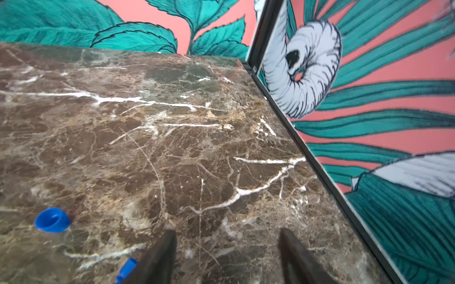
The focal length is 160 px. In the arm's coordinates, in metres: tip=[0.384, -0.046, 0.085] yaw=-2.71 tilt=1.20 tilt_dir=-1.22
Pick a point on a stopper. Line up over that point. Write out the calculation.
Stopper: at (52, 219)
Spot straight below the gripper: (209, 258)
Offset right in the picture: about -0.133 m
Offset up in the picture: about 0.017 m
Picture right, in the arm's axes = (cos(yaw), sin(yaw)) = (cos(-2.71), sin(-2.71)) = (-0.908, -0.418)
Picture up, in the arm's axes = (-sin(yaw), cos(yaw)) = (0.418, -0.908)
Move = offset right * picture right + offset up * picture up = -0.133 * (-0.908, -0.418) + 0.017 * (0.418, -0.908) = (0.128, 0.040) m
New position = tip + move = (0.384, -0.046) + (0.128, 0.040) = (0.512, -0.006) m
Length of the move = sqrt(0.128^2 + 0.040^2) = 0.134 m
Lined up to begin with (within 0.02 m)? 0.134 >= 0.02, so no
